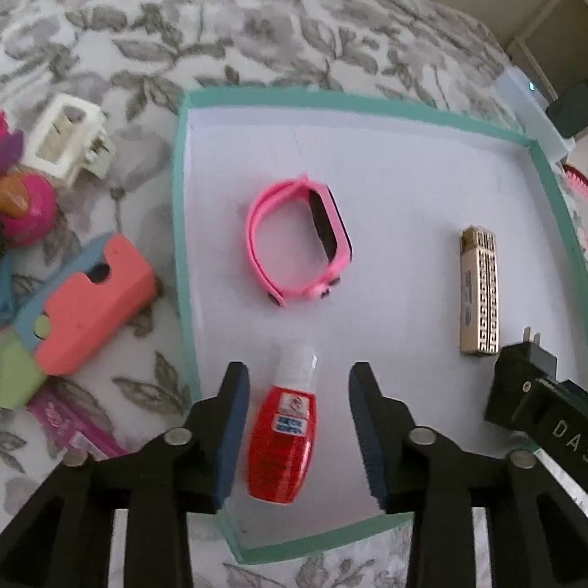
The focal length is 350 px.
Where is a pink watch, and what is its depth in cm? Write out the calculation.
Pixel: (327, 220)
Edge pixels: (275, 183), (316, 298)
Apparent size = sqrt((316 - 275)^2 + (298 - 183)^2) = 122 px
Physical size ≈ 6.2 cm
Depth = focal length * physical size / apparent size = 350 * 6.2 / 122 = 17.8 cm
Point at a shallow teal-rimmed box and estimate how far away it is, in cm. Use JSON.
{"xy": [214, 96], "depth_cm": 16.7}
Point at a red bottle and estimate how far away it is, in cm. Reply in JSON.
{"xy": [280, 452], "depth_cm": 13.2}
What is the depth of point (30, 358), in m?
0.117
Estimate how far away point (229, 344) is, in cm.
16.0
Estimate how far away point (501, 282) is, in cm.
21.2
